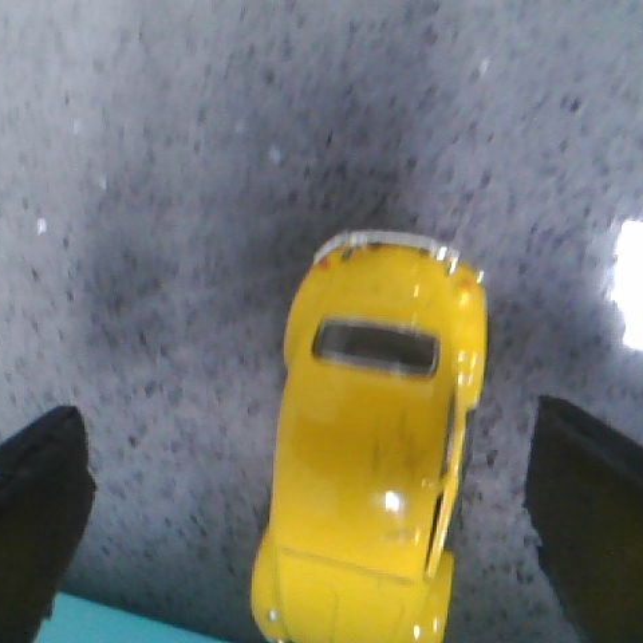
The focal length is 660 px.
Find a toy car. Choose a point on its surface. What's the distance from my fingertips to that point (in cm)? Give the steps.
Where the fingertips would meet: at (301, 482), depth ≈ 11.6 cm
Toy car: at (387, 320), depth ≈ 12.4 cm
Ahead = object depth − fingertip depth = 12.4 − 11.6 = 0.8 cm
Right of the fingertips ≈ 1.6 cm
Down from the fingertips ≈ -2.8 cm
Total distance = √(ahead² + right² + down²) = √(0.8² + 1.6² + (-2.8)²) = 3.3 cm
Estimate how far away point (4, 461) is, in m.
0.08
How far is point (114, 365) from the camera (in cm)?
18.3
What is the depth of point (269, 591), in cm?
13.5
